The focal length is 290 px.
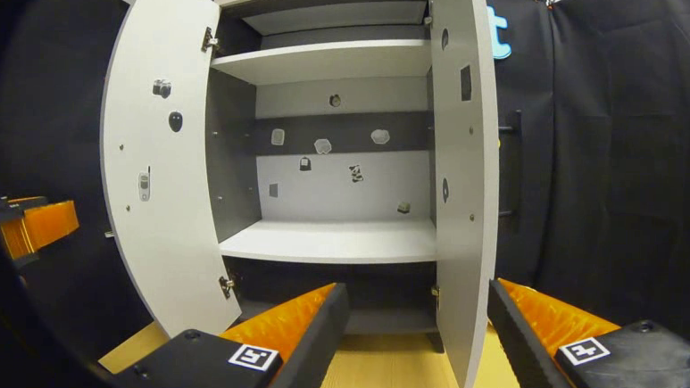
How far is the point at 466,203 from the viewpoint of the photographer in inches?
11.21

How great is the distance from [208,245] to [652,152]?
1.28 meters

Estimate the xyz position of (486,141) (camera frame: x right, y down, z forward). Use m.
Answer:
(0.118, -0.049, 0.214)

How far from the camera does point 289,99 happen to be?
30.00 inches

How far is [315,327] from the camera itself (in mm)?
113

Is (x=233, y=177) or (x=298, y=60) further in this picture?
(x=233, y=177)

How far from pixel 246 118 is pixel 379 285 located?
0.65 m

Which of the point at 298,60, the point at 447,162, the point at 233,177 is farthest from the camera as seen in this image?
the point at 233,177

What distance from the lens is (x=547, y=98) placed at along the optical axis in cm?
84.2

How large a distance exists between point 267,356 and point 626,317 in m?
1.23

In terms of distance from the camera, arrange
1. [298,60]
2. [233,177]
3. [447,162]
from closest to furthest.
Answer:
[447,162]
[298,60]
[233,177]

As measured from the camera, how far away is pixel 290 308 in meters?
0.13

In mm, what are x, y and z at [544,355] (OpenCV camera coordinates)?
(61, 67, 64)

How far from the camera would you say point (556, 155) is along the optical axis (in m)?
0.90

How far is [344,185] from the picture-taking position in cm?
82.7

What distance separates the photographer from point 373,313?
66.7 centimetres

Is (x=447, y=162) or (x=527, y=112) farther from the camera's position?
(x=527, y=112)

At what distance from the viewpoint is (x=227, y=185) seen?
675 millimetres

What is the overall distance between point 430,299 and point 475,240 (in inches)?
20.85

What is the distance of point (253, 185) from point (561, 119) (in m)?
1.16

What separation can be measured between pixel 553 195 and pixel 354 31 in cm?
101.8

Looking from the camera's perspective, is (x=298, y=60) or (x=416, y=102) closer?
(x=298, y=60)

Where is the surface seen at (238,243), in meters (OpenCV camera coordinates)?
(-0.259, 0.139, 0.648)
